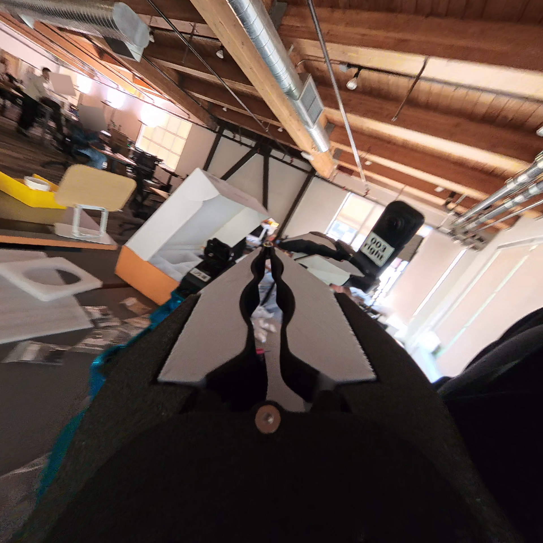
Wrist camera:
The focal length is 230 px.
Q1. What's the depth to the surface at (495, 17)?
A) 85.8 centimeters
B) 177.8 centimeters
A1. B

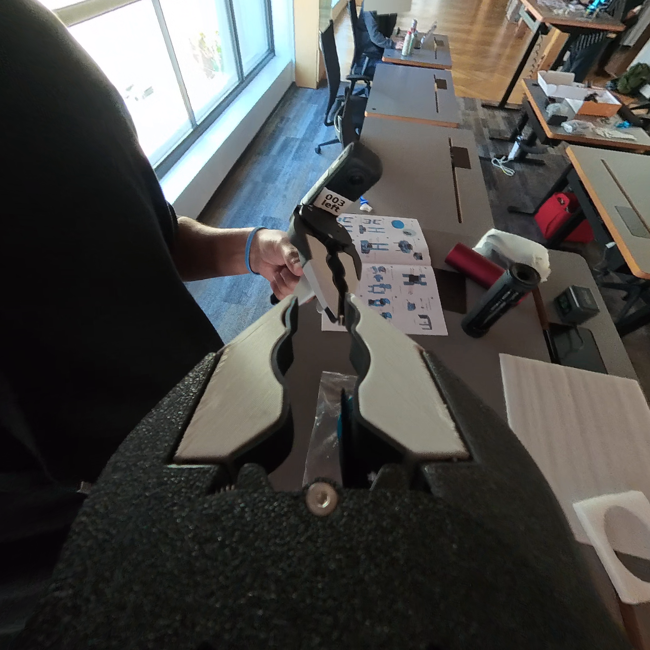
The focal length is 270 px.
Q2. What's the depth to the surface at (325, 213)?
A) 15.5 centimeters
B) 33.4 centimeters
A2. B

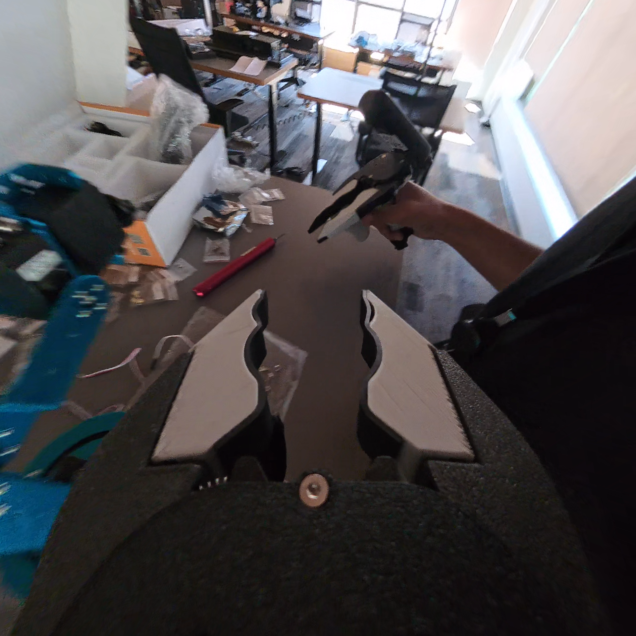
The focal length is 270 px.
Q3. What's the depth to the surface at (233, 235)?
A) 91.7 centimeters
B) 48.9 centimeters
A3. B

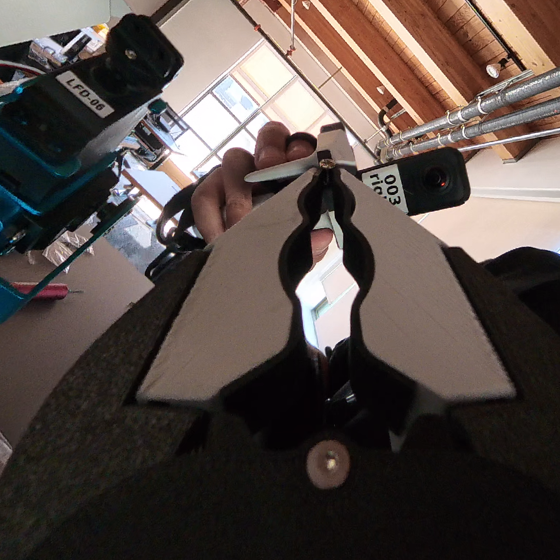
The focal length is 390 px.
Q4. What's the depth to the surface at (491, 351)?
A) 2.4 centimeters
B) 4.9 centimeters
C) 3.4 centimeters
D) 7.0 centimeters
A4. D

